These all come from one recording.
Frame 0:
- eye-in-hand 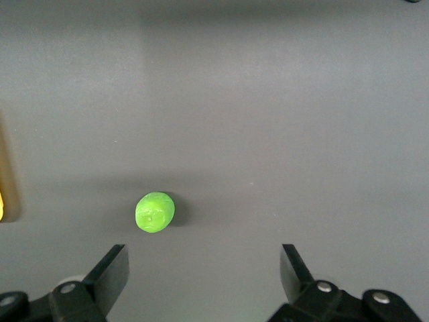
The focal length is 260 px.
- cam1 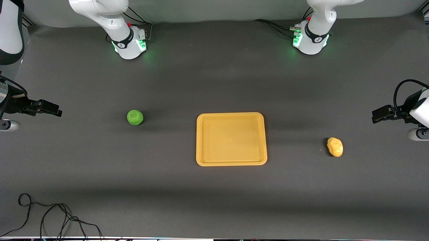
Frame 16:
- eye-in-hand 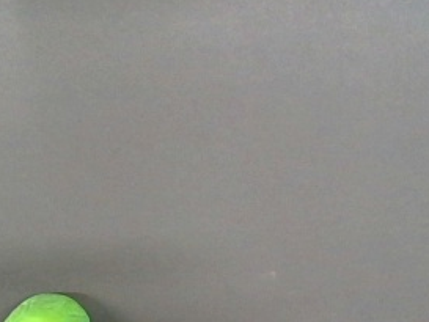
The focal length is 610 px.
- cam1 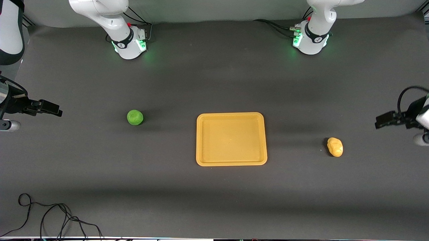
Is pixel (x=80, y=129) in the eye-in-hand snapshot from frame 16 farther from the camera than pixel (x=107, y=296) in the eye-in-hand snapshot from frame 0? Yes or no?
Yes

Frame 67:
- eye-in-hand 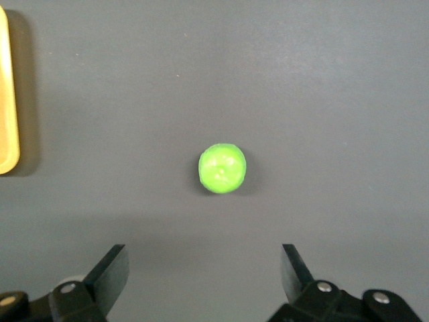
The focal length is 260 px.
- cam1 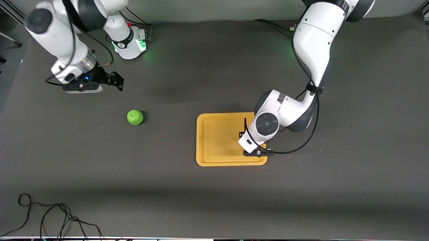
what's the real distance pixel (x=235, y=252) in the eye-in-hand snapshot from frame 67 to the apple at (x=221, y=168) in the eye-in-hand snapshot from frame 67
17.2 cm

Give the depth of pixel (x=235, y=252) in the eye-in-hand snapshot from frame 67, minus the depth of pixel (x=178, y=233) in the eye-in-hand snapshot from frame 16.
-8.3 cm

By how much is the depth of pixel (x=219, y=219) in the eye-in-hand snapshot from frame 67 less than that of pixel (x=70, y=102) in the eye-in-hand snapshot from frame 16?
7.3 cm

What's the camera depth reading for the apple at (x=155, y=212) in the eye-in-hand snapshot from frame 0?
48.9 cm

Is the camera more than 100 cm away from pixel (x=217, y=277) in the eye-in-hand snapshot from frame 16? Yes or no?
No

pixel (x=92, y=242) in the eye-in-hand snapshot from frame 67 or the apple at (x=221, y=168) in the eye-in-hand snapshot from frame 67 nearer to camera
The apple at (x=221, y=168) in the eye-in-hand snapshot from frame 67

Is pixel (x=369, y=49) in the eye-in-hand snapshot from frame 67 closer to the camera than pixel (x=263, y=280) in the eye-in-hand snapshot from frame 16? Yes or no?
Yes

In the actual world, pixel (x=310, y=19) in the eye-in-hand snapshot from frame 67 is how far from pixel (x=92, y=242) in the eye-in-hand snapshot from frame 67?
51.5 cm

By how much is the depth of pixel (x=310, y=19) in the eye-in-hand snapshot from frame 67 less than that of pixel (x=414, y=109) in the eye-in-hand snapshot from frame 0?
10.3 cm

